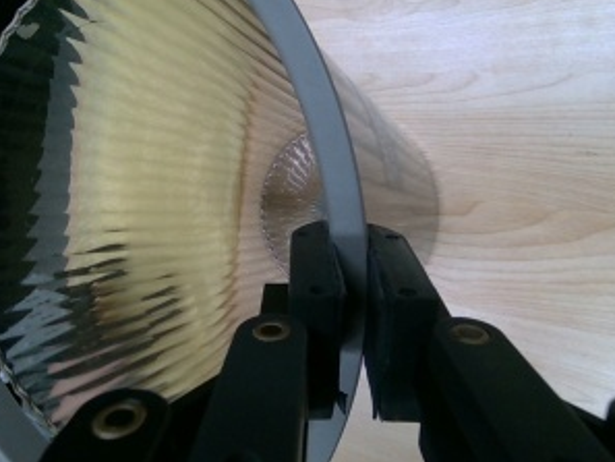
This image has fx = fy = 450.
In terms of depth, which comes first from the camera: the spot at (284, 359) or the spot at (555, 90)?
Answer:
the spot at (284, 359)
Depth reading at the spot at (481, 373)?
Answer:
6.2 cm
How far from the camera would you say the spot at (421, 286) is?
Answer:
7.8 cm
Say the depth of the spot at (514, 96).
Answer:
33.7 cm
From this vantage point, how far off is the spot at (489, 9)?
Answer:
34.1 cm
what is distance of the spot at (578, 48) to the camera
Answer:
31.8 cm
